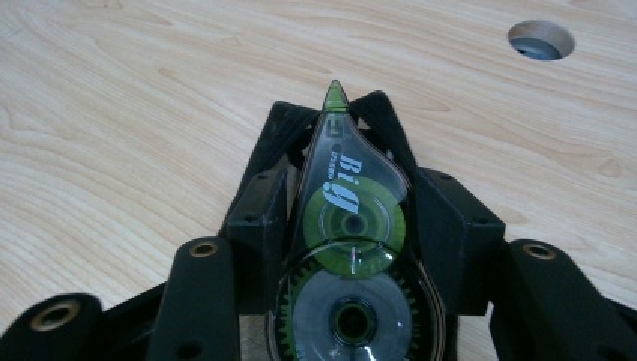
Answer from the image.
<question>I want to know how far point column 475, row 283 is from the wooden table located at column 113, row 97. In cm, please. Roughly is fine. Digits only.</question>
<answer>31</answer>
<question>Depth-wise, the wooden table located at column 113, row 97 or point column 475, row 154: which comes first?</question>
<answer>point column 475, row 154</answer>
<question>Would you say point column 449, row 26 is behind point column 475, row 283, depth-wise, from the camera's view?</question>
<answer>Yes.</answer>
<question>How far is point column 75, row 140 from me, looking through this camera? In cm, please. Roughly is fine. Digits only.</question>
<answer>26</answer>
<question>Camera distance of point column 615, row 155? In cm, please. Roughly is fine. Digits only.</question>
<answer>21</answer>
<question>Looking at this photo, what's the depth of point column 290, row 95? In cm, please. Roughly is fine. Digits only.</question>
<answer>26</answer>
